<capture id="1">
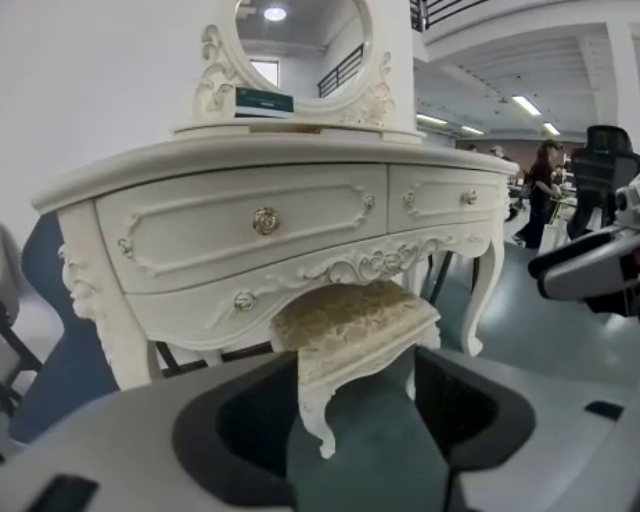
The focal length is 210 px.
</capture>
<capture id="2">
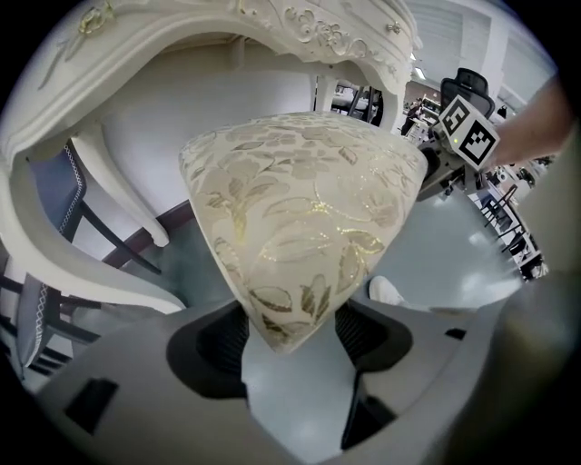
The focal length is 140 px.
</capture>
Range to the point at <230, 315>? It's about 0.061 meters away.
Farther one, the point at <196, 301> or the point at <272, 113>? The point at <272, 113> is deeper.
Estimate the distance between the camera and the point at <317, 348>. Close to 0.314 meters.
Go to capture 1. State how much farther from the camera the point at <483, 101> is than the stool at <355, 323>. Looks like 2.360 meters.
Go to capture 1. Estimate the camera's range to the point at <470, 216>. 0.378 meters from the camera.
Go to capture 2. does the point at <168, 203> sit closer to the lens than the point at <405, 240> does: yes
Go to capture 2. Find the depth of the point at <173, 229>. 0.490 meters from the camera.
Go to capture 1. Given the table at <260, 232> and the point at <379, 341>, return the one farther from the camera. The point at <379, 341> is the farther one.
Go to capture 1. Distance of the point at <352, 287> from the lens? It's about 0.520 meters away.
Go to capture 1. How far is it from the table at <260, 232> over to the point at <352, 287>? About 0.336 meters, straight-line.
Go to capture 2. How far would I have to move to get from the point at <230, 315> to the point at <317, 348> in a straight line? Around 0.395 meters.
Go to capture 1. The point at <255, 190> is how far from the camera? Somewhere near 0.224 meters.
